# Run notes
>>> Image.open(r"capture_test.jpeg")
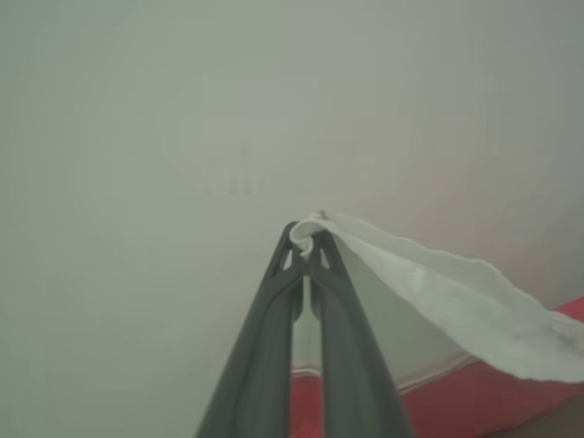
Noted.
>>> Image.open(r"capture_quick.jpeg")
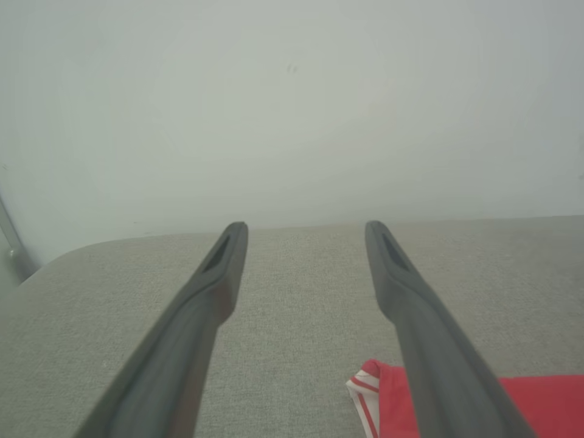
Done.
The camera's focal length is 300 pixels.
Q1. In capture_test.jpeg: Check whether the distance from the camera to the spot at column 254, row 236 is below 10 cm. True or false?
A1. False

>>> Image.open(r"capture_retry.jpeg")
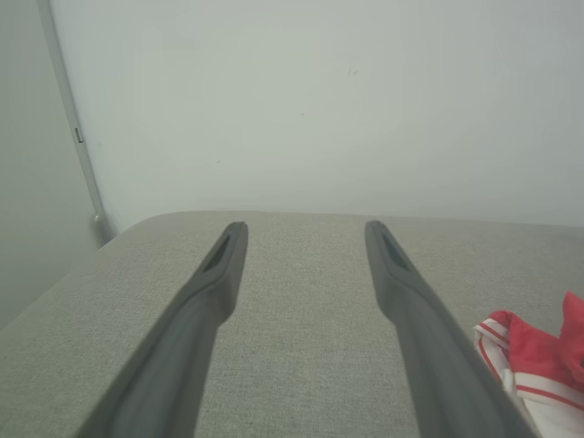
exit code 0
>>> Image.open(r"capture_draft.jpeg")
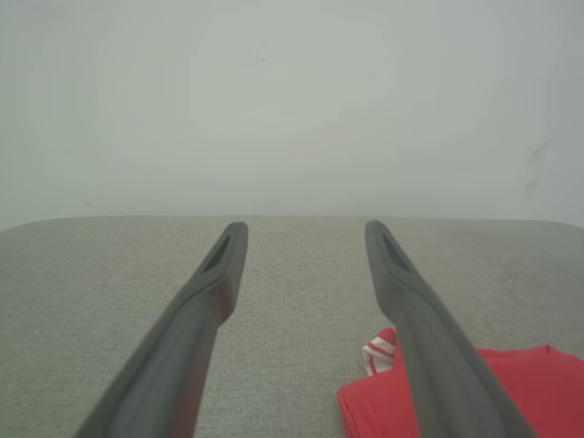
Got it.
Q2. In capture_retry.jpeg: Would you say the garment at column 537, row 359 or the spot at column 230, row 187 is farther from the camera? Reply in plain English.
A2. The spot at column 230, row 187 is farther.

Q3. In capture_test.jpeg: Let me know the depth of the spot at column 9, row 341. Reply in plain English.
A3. The depth is 32.7 cm.

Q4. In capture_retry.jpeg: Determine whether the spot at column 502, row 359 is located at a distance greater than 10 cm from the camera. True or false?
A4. True

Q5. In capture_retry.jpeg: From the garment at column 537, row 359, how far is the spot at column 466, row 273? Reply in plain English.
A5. Somewhere around 15.2 cm.

